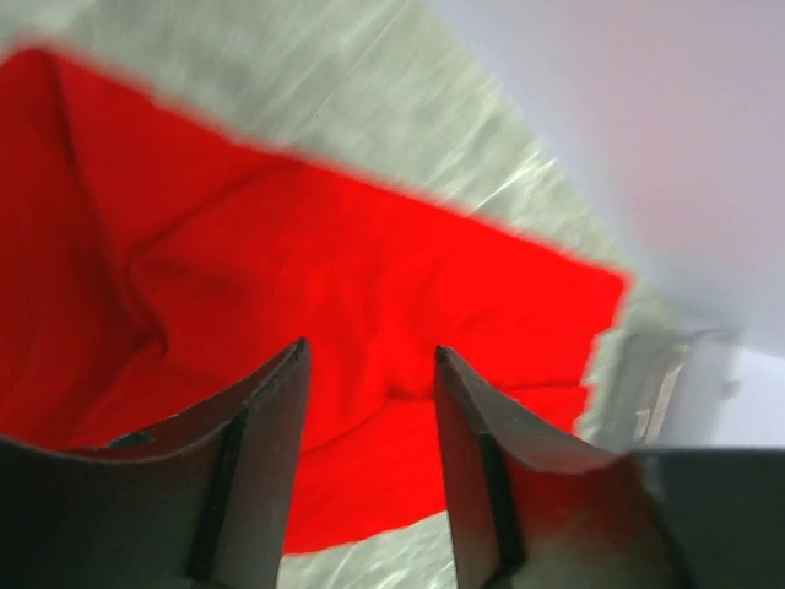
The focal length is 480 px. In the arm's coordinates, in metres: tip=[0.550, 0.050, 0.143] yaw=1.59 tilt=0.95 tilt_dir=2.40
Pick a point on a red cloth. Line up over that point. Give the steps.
Red cloth: at (169, 252)
Going straight down, the gripper lands at: (212, 289)
Error right in the image ≈ -0.020 m
Error up in the image ≈ 0.020 m
Image right, in the arm's axes = (cos(yaw), sin(yaw)) = (cos(1.59), sin(1.59)) = (-0.019, 1.000)
Image up, in the arm's axes = (-sin(yaw), cos(yaw)) = (-1.000, -0.019)
Move = error right · image right + error up · image up = -0.020 · (-0.019, 1.000) + 0.020 · (-1.000, -0.019) = (-0.020, -0.020) m
Target = tip + move = (0.550, 0.050) + (-0.020, -0.020) = (0.530, 0.030) m
Length of the move = √((-0.020)² + (-0.020)²) = 0.028 m
Lined up before the move (within 0.02 m)? 0.028 ≥ 0.02, so no
